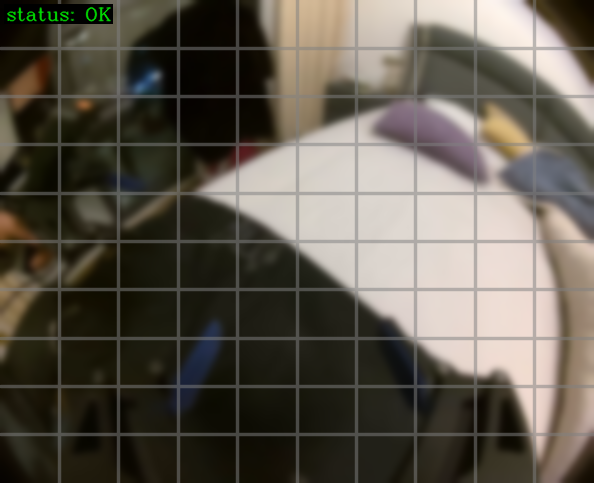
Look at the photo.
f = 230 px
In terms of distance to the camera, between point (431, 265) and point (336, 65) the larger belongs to point (336, 65).
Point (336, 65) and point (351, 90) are 28.9 cm apart.
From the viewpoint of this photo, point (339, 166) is 59.2 cm away.
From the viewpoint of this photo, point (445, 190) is 57.8 cm away.
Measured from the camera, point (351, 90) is 138.0 cm away.
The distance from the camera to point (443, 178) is 61.7 cm.
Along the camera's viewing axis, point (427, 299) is 37.2 cm out.
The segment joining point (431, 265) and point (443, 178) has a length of 40.7 cm.
